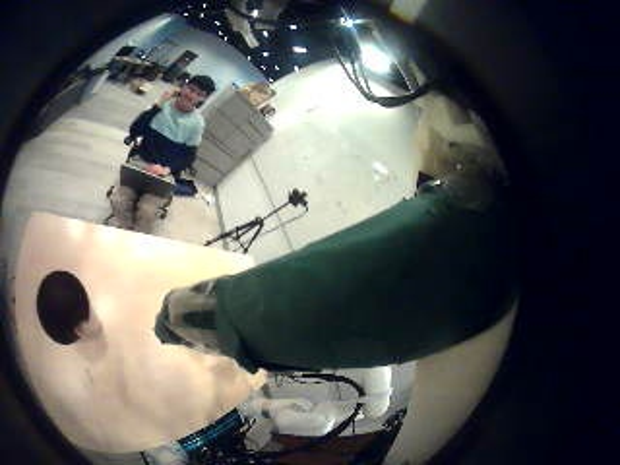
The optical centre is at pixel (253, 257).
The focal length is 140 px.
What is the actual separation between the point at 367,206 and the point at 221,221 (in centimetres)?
176.8

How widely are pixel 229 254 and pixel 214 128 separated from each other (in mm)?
1724

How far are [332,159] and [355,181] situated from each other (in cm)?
34.1

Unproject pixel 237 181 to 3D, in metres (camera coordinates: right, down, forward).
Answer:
(-0.261, -1.126, 1.950)

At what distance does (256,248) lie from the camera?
63.13 inches

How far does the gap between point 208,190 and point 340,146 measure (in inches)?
76.47

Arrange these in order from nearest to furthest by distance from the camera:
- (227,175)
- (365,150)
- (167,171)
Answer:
(167,171), (365,150), (227,175)

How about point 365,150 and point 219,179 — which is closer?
point 365,150

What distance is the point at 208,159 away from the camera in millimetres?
1778

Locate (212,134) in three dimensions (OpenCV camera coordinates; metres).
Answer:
(-0.552, -1.587, 1.449)

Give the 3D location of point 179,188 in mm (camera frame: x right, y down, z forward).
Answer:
(-955, -873, 1583)

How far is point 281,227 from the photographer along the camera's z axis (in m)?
1.441

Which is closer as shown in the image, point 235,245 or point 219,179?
point 235,245

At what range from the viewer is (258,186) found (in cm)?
169.8

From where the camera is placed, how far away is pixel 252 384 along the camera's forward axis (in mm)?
556

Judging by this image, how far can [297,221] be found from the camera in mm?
1345

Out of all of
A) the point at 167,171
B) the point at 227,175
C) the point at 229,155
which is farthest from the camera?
the point at 227,175

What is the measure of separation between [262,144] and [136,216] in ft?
6.266

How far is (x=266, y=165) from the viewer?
1652 mm

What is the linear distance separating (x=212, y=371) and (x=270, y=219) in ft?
4.626

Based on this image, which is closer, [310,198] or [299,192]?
[299,192]

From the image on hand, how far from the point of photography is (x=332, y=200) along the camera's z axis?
1.151 meters

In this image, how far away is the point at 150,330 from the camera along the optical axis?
36.9 centimetres
